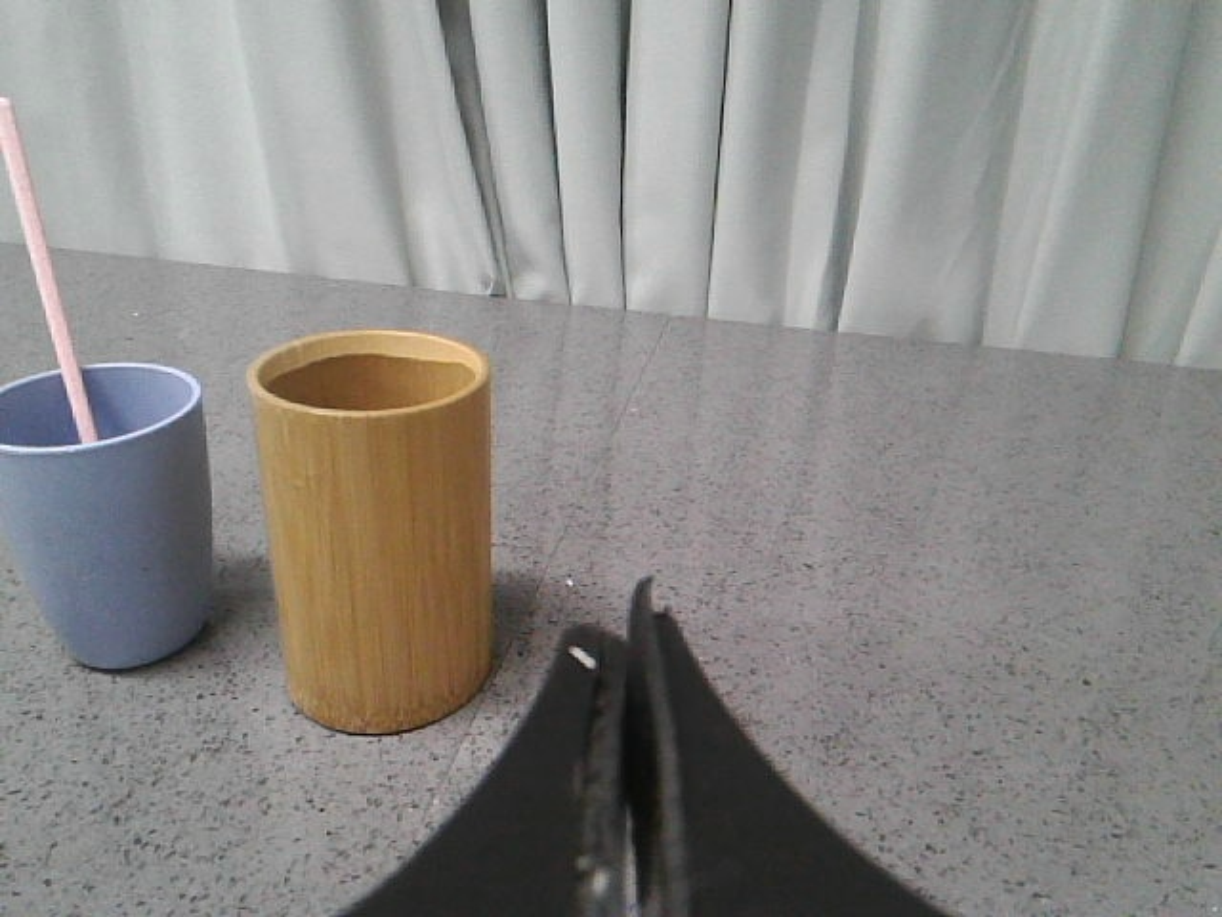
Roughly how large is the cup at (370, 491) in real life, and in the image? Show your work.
Physical span: about 15.0 cm
Opposite edges: (369, 331), (372, 732)
Span in the image = sqrt((372 - 369)^2 + (732 - 331)^2) = 401 px
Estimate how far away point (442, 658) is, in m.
0.345
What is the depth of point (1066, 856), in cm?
31.2
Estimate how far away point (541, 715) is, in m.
0.090
